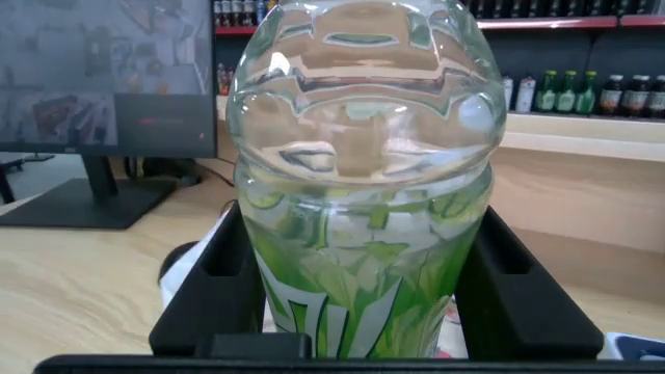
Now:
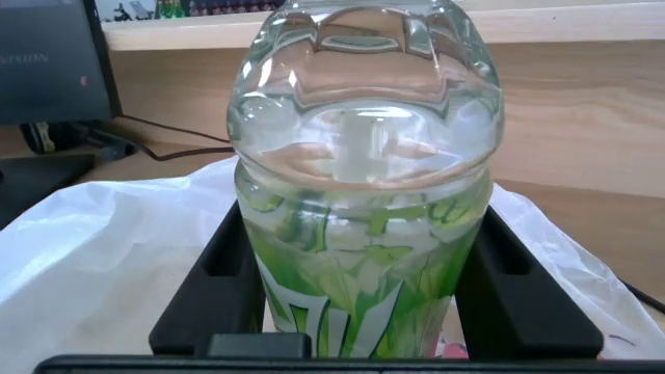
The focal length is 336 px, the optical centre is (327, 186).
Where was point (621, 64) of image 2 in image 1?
[503, 152]
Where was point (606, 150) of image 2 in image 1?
[502, 199]
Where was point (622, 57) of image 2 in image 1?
[503, 149]
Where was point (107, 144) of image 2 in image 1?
[182, 174]
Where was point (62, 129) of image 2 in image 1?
[153, 162]
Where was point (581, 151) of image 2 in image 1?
[489, 199]
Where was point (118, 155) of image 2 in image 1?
[192, 182]
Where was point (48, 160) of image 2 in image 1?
[143, 182]
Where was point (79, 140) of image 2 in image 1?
[160, 170]
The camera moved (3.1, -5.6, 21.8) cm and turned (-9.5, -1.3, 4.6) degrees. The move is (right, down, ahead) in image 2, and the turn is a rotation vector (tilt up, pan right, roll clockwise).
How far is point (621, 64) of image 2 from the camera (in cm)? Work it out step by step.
Same point in image 1: (503, 152)
Lens distortion: too large to triangulate
Depth ≈ 27.5 cm
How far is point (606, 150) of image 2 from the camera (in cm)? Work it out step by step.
Same point in image 1: (502, 199)
Lens distortion: too large to triangulate
Depth ≈ 31.2 cm
